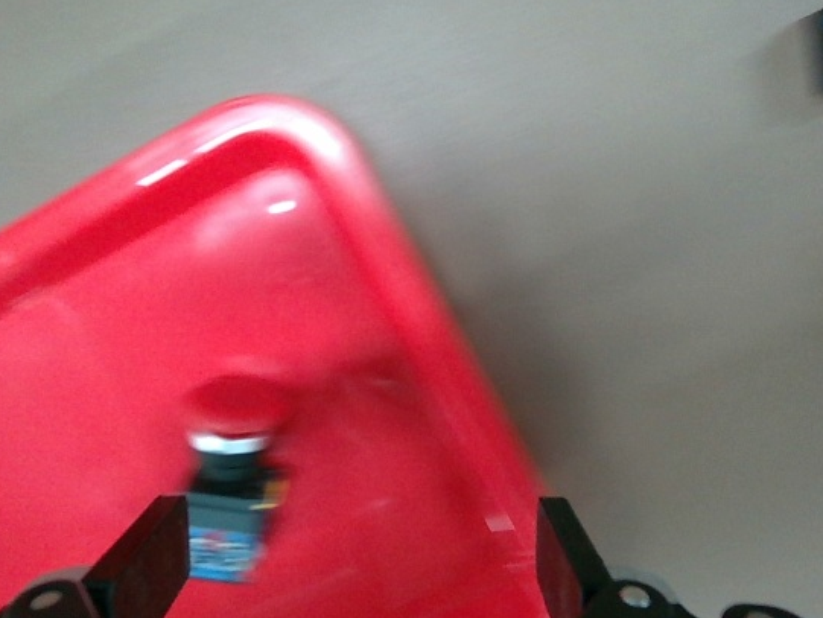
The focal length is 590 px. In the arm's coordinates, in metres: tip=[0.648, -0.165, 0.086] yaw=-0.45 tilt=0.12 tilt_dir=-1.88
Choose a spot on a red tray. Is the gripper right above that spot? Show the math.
Red tray: at (239, 248)
Going straight down, the gripper lands at: (374, 383)
Gap right in the image ~ -0.054 m
Gap up in the image ~ 0.061 m
Image right, in the arm's axes = (cos(yaw), sin(yaw)) = (cos(-0.45), sin(-0.45)) = (0.900, -0.435)
Image up, in the arm's axes = (-sin(yaw), cos(yaw)) = (0.435, 0.900)
Move = gap right * image right + gap up * image up = -0.054 * (0.900, -0.435) + 0.061 * (0.435, 0.900) = (-0.022, 0.078) m
Target = tip + move = (0.648, -0.165) + (-0.022, 0.078) = (0.626, -0.087) m
Length of the move = sqrt((-0.022)**2 + 0.078**2) = 0.081 m
Lined up (within 0.02 m)? 0.081 >= 0.02, so no
